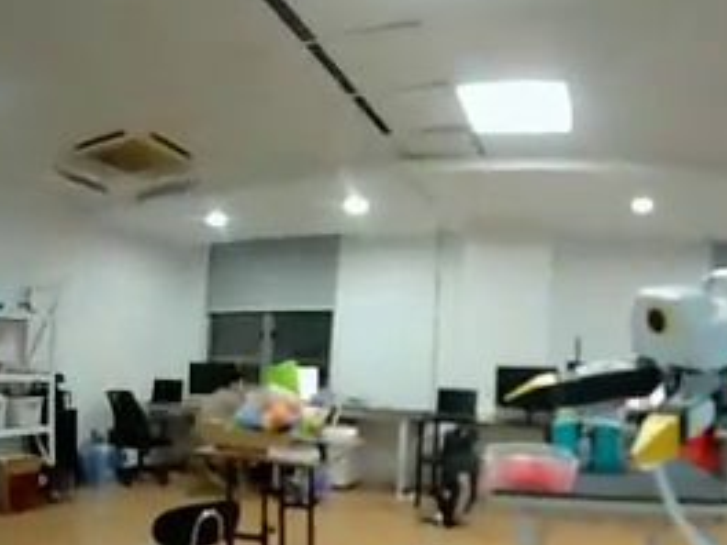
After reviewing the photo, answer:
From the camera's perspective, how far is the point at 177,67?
296.5 cm

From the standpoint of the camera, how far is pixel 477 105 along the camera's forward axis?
3.263m

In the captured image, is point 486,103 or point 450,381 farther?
point 450,381

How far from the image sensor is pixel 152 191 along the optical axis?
4854mm

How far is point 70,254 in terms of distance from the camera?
15.802 ft

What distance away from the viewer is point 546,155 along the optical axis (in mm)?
3870

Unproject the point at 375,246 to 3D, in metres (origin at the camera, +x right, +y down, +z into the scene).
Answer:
(0.109, -0.243, 5.411)

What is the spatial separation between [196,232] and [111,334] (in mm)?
1371

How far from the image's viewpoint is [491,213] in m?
4.898

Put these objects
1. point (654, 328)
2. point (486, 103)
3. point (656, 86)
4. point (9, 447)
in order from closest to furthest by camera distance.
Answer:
point (654, 328) → point (656, 86) → point (486, 103) → point (9, 447)

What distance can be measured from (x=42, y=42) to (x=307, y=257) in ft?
11.272

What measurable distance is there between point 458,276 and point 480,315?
0.401 m

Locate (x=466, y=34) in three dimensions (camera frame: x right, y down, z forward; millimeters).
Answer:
(438, -1167, 2624)

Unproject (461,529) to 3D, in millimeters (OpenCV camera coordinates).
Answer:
(678, 1838, 3847)

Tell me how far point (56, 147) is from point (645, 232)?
4.863 meters

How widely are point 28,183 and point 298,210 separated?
8.043 ft

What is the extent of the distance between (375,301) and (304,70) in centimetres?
268.0

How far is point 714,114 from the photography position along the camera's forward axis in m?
2.836

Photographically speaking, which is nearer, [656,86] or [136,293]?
[656,86]

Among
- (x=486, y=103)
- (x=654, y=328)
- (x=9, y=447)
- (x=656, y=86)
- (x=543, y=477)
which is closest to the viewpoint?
(x=654, y=328)

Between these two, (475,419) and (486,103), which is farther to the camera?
(475,419)

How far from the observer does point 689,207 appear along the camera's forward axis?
4075mm

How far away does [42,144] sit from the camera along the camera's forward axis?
375.8 centimetres
